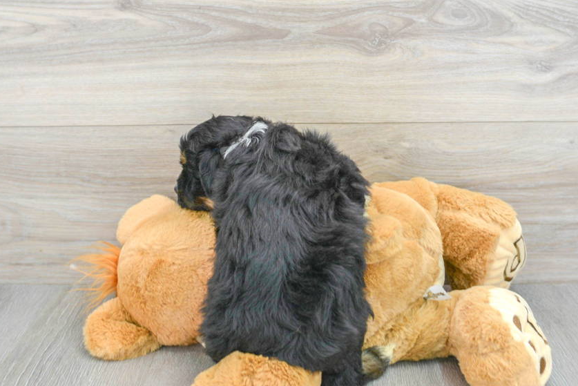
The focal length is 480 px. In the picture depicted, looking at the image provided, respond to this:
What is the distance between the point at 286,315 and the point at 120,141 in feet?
1.77

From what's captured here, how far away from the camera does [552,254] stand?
1008 millimetres

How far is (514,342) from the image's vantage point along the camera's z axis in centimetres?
67

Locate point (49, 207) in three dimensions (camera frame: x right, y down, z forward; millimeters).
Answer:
(-508, 31, 1024)

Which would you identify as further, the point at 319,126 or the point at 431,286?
the point at 319,126

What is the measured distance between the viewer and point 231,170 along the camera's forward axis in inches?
26.6

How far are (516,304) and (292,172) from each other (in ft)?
1.36

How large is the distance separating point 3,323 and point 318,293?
0.71 meters

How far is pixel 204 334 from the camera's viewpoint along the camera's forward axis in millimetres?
681

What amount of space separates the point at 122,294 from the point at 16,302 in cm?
37

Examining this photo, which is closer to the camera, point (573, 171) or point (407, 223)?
point (407, 223)

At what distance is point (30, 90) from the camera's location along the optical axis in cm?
94

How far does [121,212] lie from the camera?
102 cm

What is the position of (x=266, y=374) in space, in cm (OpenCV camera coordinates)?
(-3, 24, 63)

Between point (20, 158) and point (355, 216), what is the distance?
726mm

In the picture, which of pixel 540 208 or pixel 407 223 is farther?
pixel 540 208

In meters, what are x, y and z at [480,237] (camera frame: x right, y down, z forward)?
(0.33, 0.08, 0.82)

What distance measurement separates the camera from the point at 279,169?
2.15ft

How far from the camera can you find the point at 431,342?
30.3 inches

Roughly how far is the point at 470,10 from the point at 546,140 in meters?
0.29

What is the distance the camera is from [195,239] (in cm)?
78
